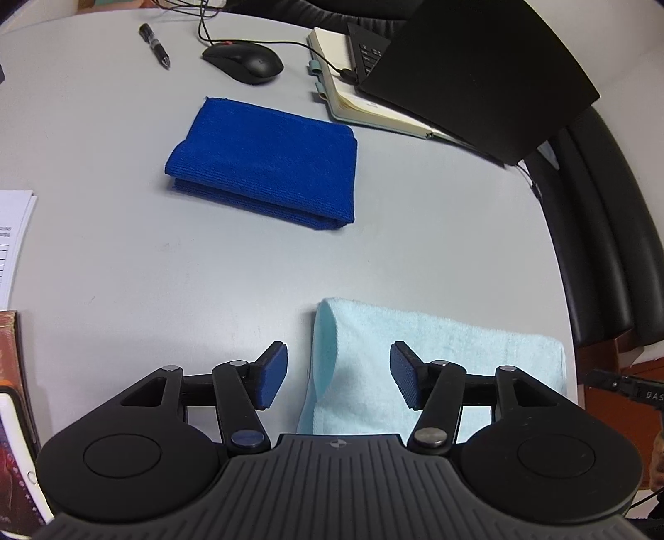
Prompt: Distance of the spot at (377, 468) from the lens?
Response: Close to 2.0 inches.

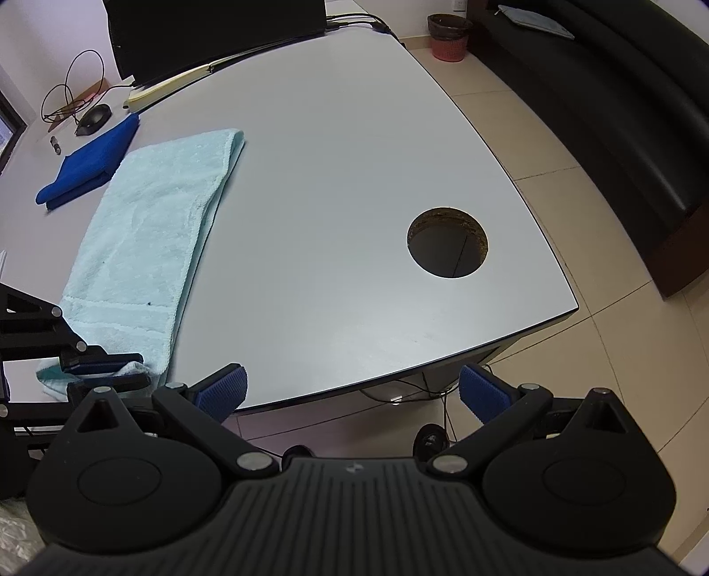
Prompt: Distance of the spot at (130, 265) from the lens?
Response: Close to 9.5 inches.

